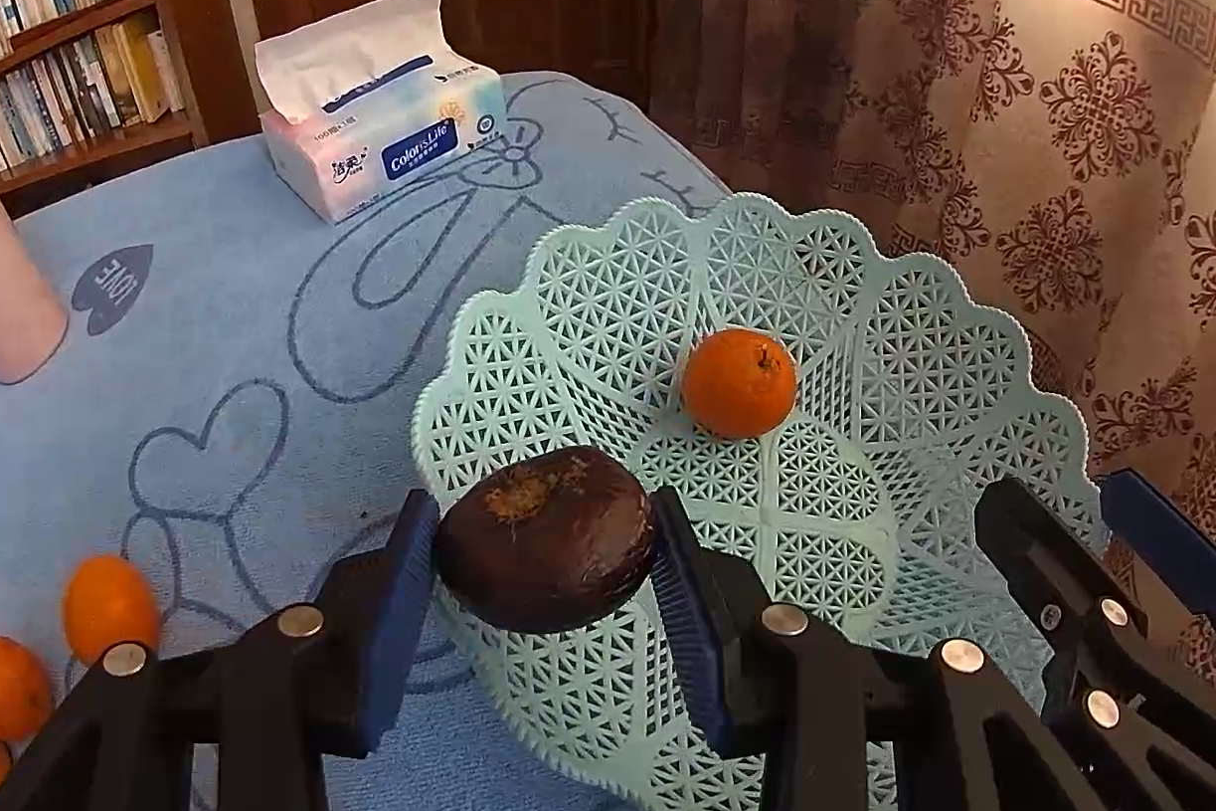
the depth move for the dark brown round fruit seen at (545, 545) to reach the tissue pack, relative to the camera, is farther
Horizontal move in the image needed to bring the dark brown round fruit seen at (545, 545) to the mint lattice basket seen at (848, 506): right.
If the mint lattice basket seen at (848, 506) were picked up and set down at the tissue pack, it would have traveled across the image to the left.
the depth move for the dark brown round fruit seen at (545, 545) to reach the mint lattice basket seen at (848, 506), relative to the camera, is farther
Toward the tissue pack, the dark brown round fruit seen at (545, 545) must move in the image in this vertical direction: up.
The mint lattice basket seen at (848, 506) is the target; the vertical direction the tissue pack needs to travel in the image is down.
